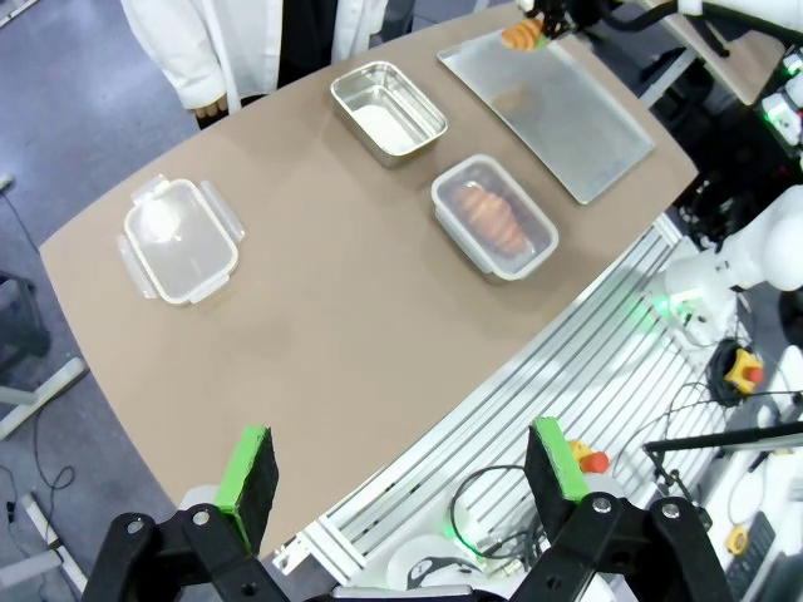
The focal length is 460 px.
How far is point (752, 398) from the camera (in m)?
0.888
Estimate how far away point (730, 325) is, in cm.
91.2
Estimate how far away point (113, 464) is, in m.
1.277
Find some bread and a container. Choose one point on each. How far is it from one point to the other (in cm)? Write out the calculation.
Bread: pixel (486, 212), depth ≈ 67.8 cm
Container: pixel (389, 113), depth ≈ 74.4 cm
Difference across the image ≈ 24.4 cm
Depth difference = 74.4 - 67.8 = 6.6 cm
Total distance = √(difference across the image² + depth difference²) = √(24.4² + 6.6²) = 25.3 cm
